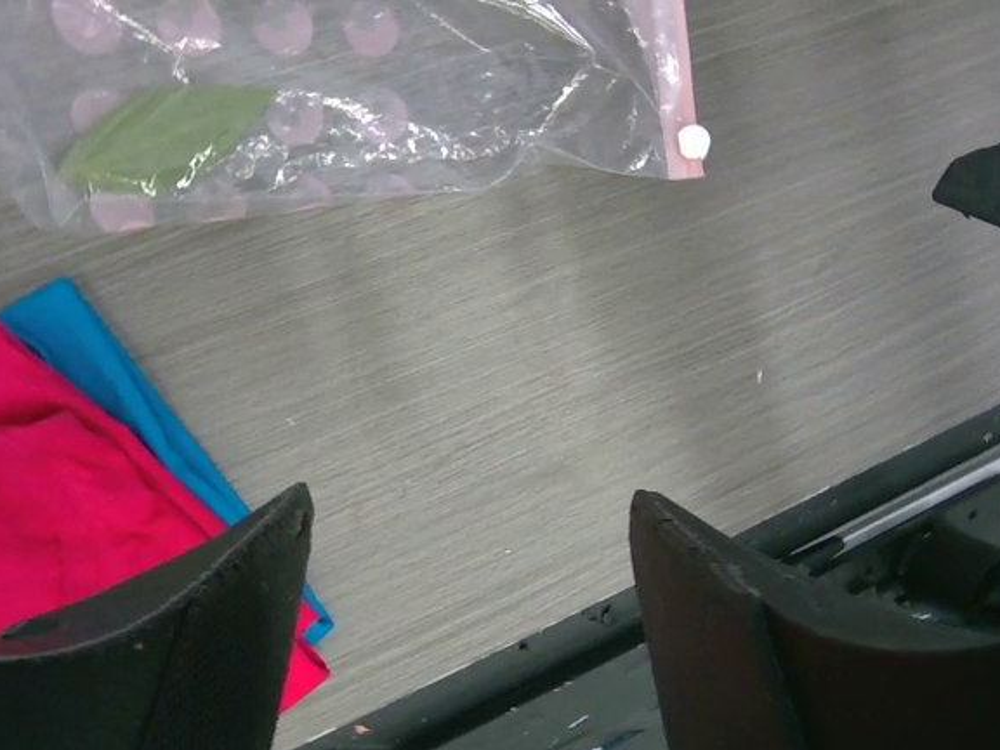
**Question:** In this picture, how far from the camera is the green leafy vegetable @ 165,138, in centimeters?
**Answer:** 30.8

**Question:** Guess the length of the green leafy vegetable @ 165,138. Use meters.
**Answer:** 0.082

